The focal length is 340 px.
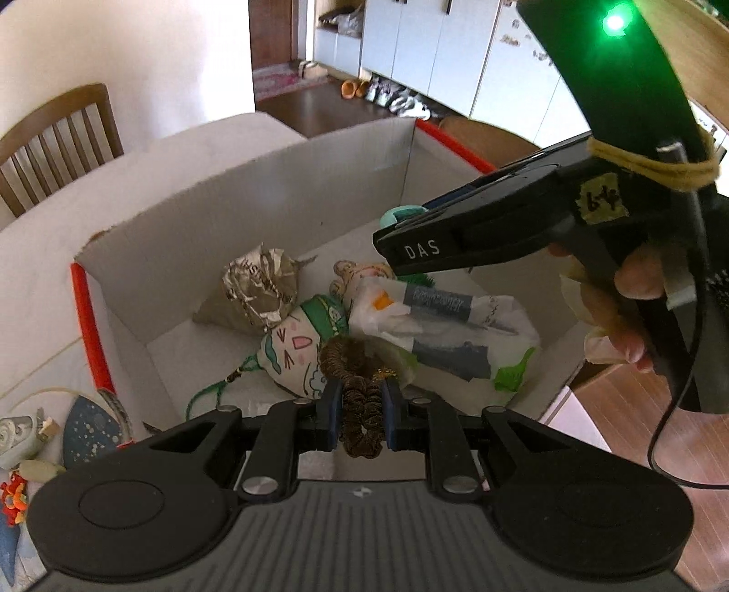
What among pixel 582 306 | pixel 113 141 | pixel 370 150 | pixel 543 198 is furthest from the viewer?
pixel 113 141

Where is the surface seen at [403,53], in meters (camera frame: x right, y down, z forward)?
(0.275, -1.591, 1.723)

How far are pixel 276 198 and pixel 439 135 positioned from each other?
0.136 meters

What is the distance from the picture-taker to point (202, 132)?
0.415 meters

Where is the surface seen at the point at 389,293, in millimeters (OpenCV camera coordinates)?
(18, -7, 210)

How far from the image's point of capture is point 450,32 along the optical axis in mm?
1392

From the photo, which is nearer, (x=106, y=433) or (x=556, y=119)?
(x=106, y=433)

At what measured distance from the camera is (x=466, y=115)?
5.581 feet

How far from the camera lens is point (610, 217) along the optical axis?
8.6 centimetres

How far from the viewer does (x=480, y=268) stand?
283 mm

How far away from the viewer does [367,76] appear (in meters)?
2.101

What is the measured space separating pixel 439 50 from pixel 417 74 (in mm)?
252

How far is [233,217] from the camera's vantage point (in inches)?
8.62

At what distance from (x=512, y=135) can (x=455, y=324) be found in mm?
388

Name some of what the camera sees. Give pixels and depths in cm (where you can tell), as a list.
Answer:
- open cardboard box [273,181]: 22.0 cm
- crumpled foil bag [258,291]: 21.0 cm
- brown scrunchie [352,388]: 14.6 cm
- white wrapper [447,318]: 19.1 cm
- sharpener [401,213]
- cat-face pouch [296,350]: 20.5 cm

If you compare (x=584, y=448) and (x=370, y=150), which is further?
(x=370, y=150)

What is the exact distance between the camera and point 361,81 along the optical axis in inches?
83.69
